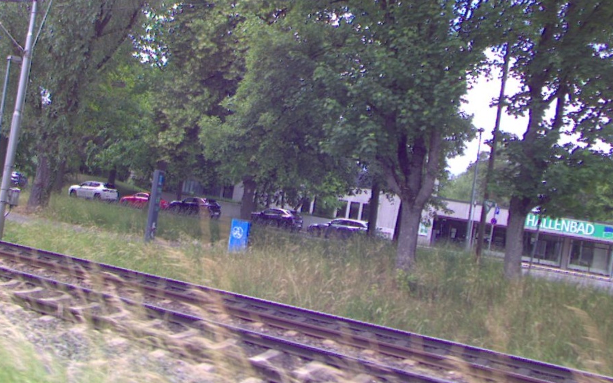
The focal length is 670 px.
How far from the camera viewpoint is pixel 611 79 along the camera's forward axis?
16.0 meters

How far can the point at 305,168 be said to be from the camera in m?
23.9

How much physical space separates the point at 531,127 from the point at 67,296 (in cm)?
1258

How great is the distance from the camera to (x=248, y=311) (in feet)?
37.2

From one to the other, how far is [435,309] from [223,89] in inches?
637

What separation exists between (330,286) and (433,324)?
114 inches

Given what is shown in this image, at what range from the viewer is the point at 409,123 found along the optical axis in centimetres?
1680

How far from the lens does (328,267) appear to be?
18.4 metres

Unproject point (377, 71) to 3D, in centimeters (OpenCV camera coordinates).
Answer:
(180, -294, 1736)

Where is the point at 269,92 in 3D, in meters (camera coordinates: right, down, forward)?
(-1.11, -2.82, 19.90)

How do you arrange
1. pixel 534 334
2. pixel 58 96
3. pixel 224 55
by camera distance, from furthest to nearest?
pixel 58 96 → pixel 224 55 → pixel 534 334

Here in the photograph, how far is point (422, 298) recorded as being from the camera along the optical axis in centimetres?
1685

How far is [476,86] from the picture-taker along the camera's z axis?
18717 millimetres

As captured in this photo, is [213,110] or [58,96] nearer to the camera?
[213,110]

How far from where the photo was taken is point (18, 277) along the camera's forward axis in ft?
37.8

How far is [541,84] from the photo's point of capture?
18.0 m

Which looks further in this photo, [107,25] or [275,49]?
[107,25]

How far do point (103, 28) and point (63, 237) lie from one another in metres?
10.3

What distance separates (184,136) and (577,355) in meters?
14.2

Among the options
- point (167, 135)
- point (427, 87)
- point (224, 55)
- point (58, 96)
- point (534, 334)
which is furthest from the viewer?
point (58, 96)

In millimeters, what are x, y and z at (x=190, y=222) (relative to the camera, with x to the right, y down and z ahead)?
(-5457, 1378, 31225)

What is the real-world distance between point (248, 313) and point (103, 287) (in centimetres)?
299
